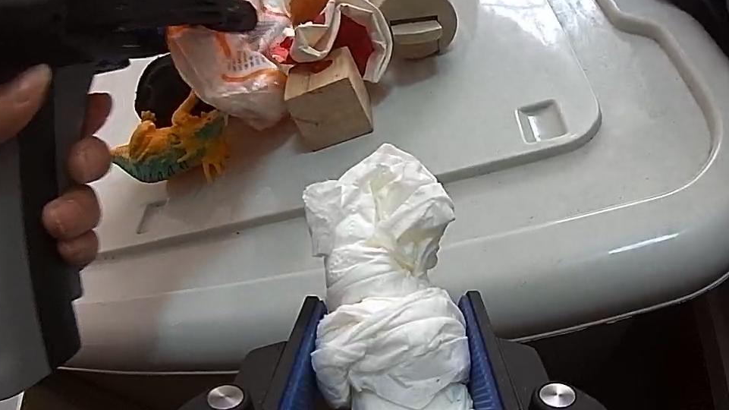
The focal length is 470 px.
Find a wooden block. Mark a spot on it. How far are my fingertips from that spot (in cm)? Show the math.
Where the fingertips would meet: at (398, 326), depth ≈ 12.9 cm
Wooden block: at (328, 103), depth ≈ 22.1 cm
Ahead = object depth − fingertip depth = 22.1 − 12.9 = 9.2 cm
Right of the fingertips ≈ -3.3 cm
Down from the fingertips ≈ -8.2 cm
Straight-line distance = √(ahead² + right² + down²) = √(9.2² + (-3.3)² + (-8.2)²) = 12.8 cm
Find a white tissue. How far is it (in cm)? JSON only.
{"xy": [391, 357], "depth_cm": 9.3}
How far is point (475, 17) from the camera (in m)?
0.27
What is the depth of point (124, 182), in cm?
29.3
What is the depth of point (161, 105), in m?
0.26
